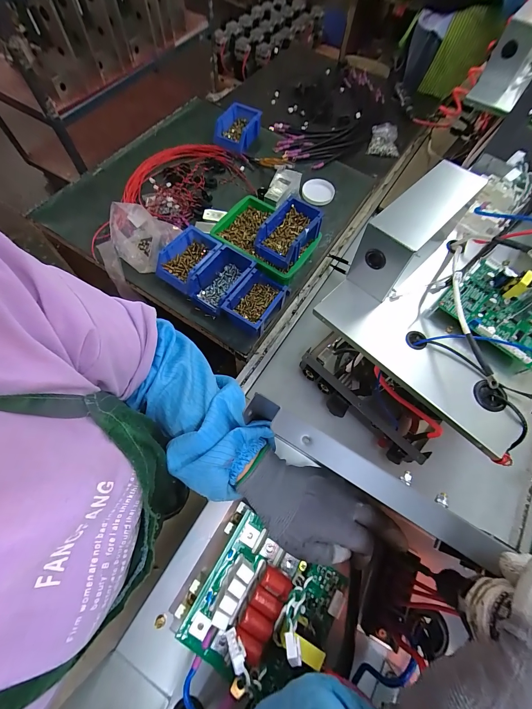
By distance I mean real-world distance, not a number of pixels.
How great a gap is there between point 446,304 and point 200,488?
411 mm

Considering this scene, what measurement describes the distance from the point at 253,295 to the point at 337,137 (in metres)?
0.75

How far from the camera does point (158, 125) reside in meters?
1.00

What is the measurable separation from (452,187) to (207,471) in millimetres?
486

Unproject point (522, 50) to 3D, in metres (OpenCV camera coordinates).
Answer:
(0.582, -0.689, 0.642)

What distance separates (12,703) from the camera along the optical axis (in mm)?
154

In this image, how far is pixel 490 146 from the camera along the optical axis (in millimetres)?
562

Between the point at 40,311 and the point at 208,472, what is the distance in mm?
181

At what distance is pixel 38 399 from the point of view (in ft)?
0.56

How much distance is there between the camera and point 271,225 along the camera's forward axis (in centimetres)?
69.6

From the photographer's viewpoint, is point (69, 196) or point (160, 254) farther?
point (69, 196)

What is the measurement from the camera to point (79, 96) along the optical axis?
1.38 metres

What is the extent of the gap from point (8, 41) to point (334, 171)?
1.35 m

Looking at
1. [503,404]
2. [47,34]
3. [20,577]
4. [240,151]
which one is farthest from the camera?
[47,34]

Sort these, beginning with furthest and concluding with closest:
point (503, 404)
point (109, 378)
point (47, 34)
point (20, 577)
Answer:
point (47, 34) → point (503, 404) → point (109, 378) → point (20, 577)

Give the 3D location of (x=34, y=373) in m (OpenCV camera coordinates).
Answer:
(-0.140, 0.011, 0.171)

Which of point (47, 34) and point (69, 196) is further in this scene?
point (47, 34)

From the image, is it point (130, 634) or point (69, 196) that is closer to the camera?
point (130, 634)

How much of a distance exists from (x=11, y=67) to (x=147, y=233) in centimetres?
157.0

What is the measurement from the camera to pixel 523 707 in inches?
4.26

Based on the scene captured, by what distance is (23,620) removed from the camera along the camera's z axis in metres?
0.16

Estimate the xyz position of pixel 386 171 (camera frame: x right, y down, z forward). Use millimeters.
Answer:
(419, -637, 987)

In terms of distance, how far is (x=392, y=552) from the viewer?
0.29 metres
